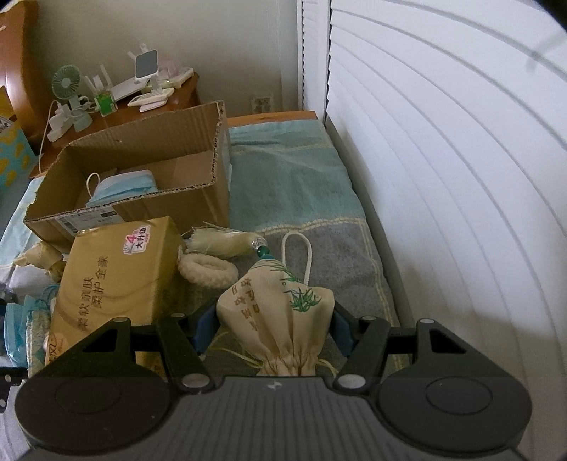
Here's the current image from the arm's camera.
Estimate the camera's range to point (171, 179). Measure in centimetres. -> about 28.5 cm
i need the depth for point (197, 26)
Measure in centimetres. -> about 59.4 cm
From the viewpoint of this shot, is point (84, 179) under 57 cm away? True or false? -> true
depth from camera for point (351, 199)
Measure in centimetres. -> about 25.6 cm
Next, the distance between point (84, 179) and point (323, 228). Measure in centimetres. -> about 33.3 cm
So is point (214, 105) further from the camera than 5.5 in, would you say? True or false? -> true
